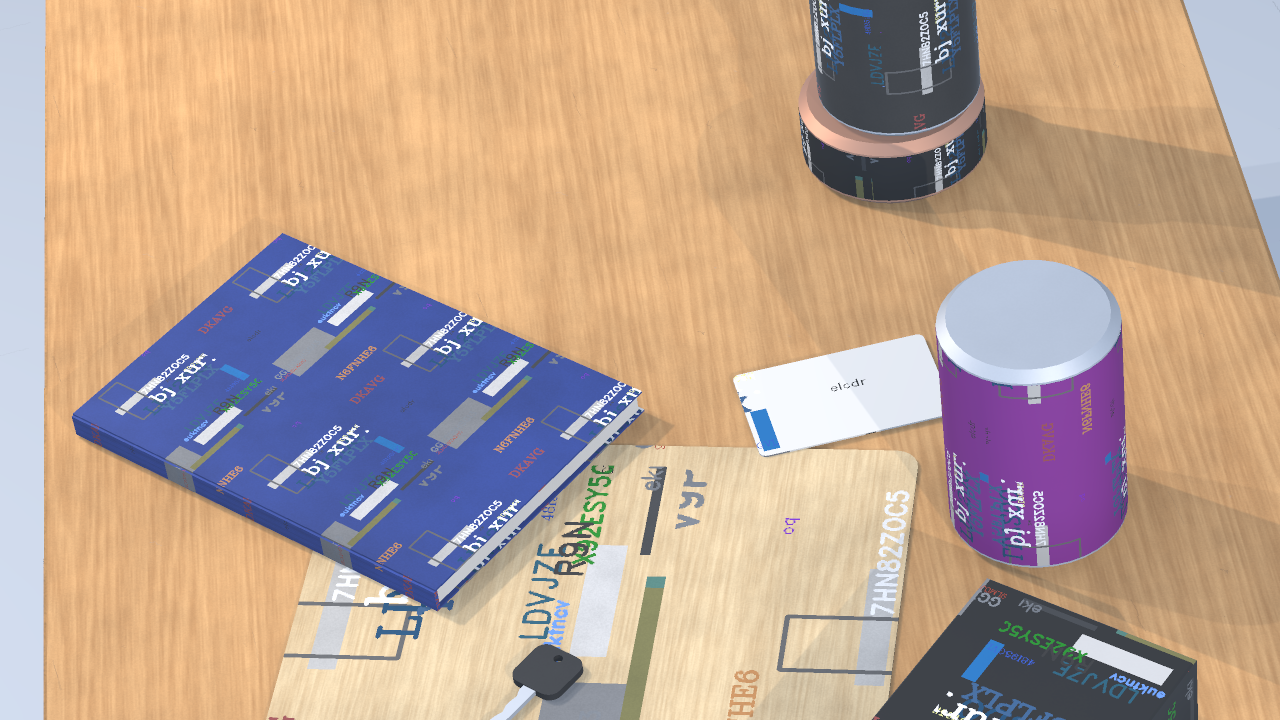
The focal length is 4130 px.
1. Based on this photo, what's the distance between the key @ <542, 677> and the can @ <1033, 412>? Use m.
0.23
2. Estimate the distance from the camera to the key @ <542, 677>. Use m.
1.67
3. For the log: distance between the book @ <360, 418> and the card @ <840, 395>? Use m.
0.21
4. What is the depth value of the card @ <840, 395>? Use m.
1.78
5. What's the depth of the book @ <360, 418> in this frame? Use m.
1.79
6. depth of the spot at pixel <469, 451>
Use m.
1.77
